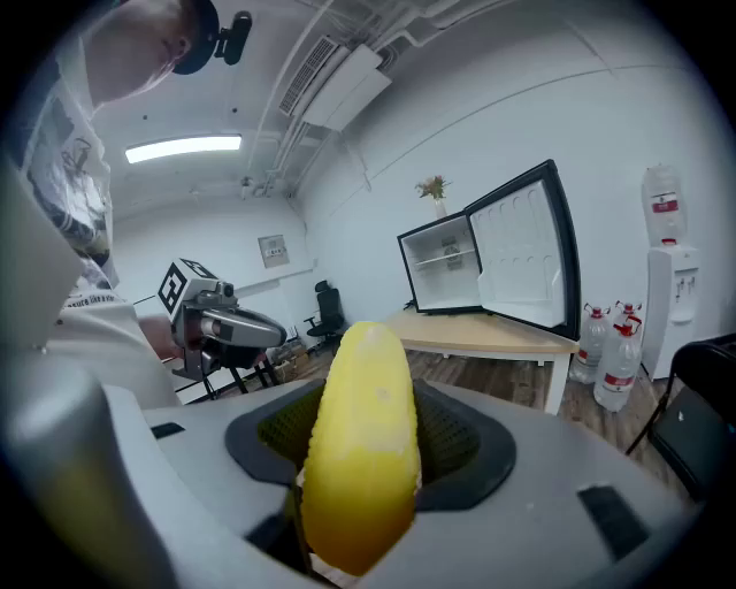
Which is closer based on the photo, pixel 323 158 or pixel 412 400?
pixel 412 400

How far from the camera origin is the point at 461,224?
31.44 inches

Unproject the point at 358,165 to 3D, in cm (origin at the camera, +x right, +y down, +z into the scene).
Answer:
(-14.1, -155.7, 180.3)

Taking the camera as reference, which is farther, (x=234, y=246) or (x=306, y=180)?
(x=306, y=180)

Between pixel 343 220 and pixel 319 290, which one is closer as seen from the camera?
pixel 343 220

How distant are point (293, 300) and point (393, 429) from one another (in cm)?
321.5

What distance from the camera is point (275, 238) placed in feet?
9.23

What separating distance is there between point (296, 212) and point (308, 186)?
617 mm

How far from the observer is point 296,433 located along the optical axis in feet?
0.21

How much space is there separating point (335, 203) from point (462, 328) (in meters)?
2.39

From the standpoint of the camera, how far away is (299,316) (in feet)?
9.85

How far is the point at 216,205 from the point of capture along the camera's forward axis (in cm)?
213.9

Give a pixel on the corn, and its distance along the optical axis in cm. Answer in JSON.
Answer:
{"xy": [361, 443], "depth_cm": 6.2}

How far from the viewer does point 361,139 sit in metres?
1.68

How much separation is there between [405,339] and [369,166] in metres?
1.96

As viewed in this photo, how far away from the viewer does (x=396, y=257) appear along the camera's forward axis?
6.167 ft

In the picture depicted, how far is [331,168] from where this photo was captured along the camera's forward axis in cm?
216.3

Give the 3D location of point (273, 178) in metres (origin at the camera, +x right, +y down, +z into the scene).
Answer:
(-1.600, -1.918, 2.347)
